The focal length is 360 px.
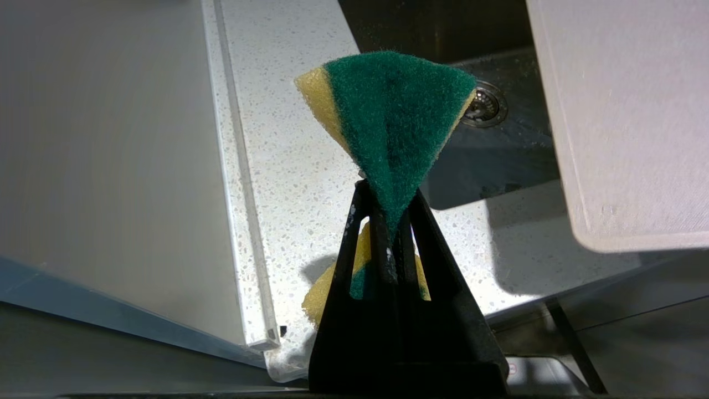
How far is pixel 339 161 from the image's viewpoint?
1.208 ft

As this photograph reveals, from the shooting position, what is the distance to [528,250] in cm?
31.6

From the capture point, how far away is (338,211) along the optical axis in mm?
341

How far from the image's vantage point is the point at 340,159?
1.214 feet

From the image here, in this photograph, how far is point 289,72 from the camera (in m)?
0.43

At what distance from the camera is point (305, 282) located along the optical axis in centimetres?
30.9
